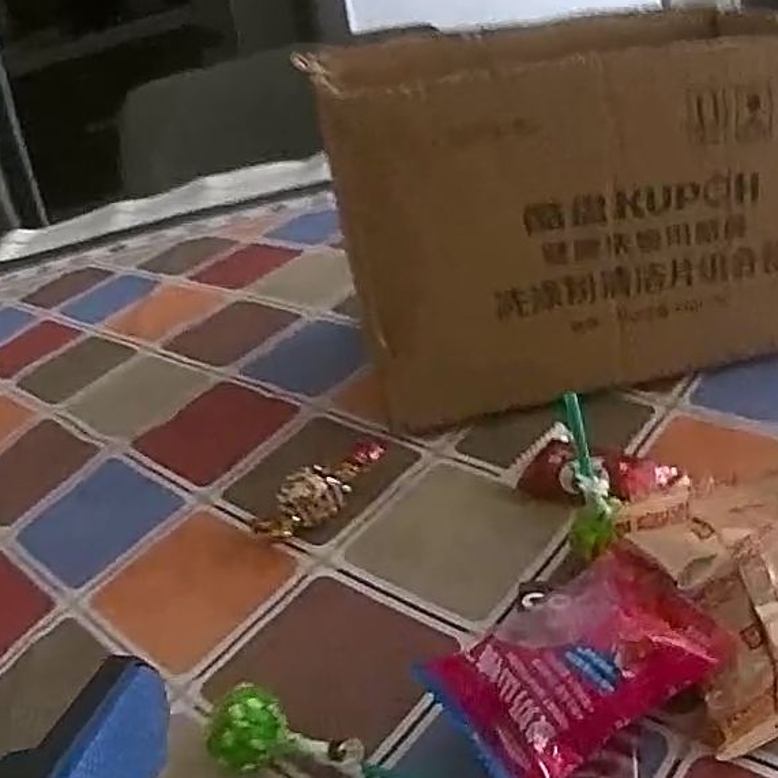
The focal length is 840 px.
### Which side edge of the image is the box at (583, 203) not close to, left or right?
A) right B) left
B

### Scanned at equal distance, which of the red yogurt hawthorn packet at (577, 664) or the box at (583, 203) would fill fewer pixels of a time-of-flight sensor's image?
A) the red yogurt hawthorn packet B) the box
A

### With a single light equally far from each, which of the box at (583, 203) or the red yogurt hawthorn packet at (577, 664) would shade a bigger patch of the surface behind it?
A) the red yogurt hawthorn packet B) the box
B

